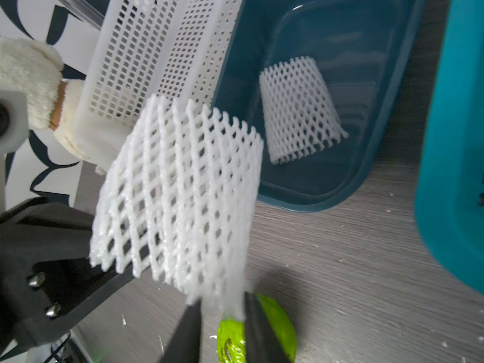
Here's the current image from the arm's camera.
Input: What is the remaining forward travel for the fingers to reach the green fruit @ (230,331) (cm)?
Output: 4.5 cm from the fingertips.
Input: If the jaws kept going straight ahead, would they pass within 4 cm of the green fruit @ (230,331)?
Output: nope
